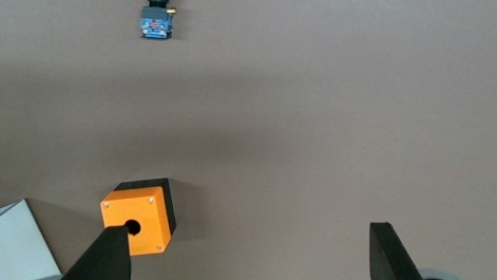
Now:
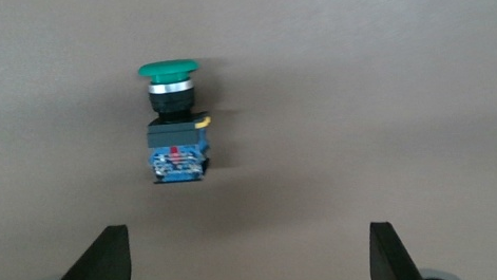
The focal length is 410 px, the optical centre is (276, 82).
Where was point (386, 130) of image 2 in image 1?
[266, 34]
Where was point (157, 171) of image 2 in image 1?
[144, 31]
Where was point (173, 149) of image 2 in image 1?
[153, 20]
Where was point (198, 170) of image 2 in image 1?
[164, 34]
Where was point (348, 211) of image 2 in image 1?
[240, 75]
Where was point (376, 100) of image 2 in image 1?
[263, 18]
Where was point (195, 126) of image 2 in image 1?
[167, 11]
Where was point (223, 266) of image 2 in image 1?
[169, 93]
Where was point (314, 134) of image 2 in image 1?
[229, 30]
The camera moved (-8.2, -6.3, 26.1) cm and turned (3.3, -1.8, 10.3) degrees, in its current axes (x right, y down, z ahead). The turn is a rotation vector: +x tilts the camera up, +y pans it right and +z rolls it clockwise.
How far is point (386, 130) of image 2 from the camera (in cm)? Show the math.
In image 1: (266, 34)
Lens distortion: small
Without the rotation = (266, 34) rotated by (-3.3, 1.8, -10.3) degrees = (273, 59)
Disparity in x = 273 - 386 = -113 px
Pixels from centre = 273 - 276 = -3 px
Depth = (focal length * move right - pixels from centre * move ahead) / disparity = (410 * (-8.2) - (-3) * 26.1) / (-113) = (-3362 - (-78.3)) / (-113) = -3283.7 / (-113) = 29.1 cm
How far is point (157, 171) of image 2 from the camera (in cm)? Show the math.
In image 1: (144, 31)
Lens distortion: small
Without the rotation = (144, 31) rotated by (-3.3, 1.8, -10.3) degrees = (154, 78)
Disparity in y = 78 - 171 = -93 px
Pixels from centre = 78 - 82 = -4 px
Depth = (focal length * move down - pixels from centre * move ahead) / disparity = (410 * (-6.3) - (-4) * 26.1) / (-93) = (-2583 - (-104.4)) / (-93) = -2478.6 / (-93) = 26.7 cm
